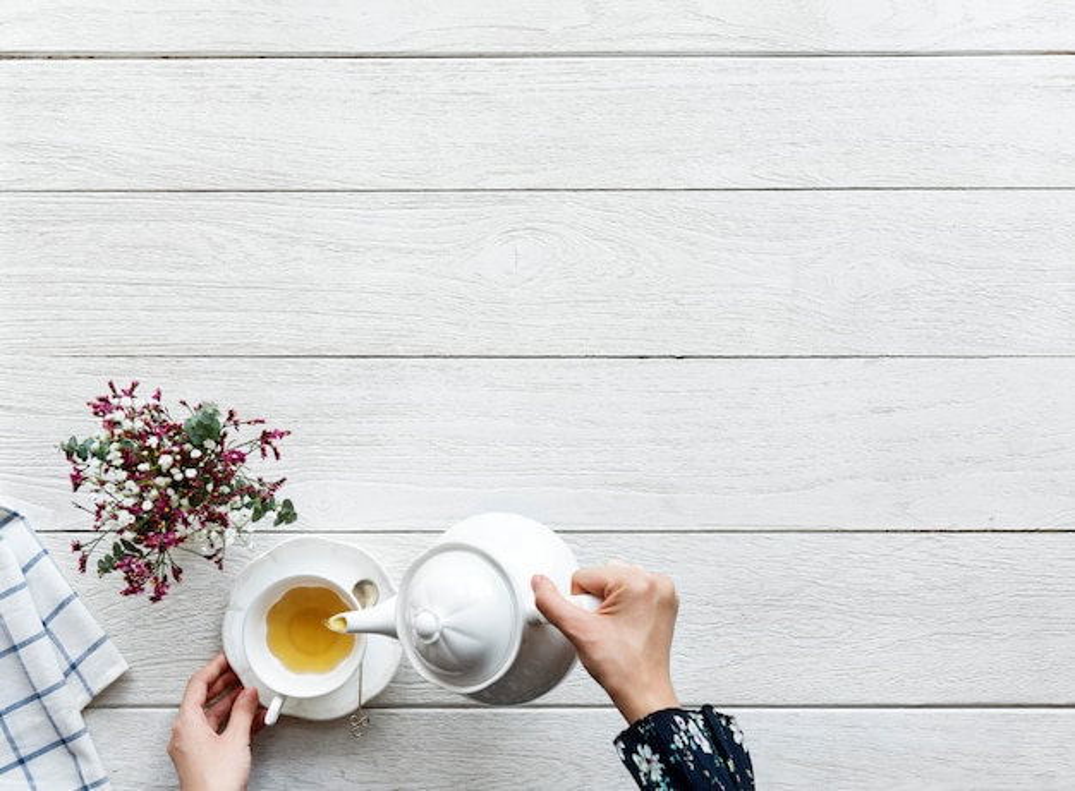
Check whether the width of the teapot lid is under 0.1 feet.
No.
Which is at a greater distance from the camera, the white ceramic teapot or the white teacup?
The white teacup.
How wide does the white saucer measure?
0.5 feet.
How long is the white ceramic teapot?
0.6 feet.
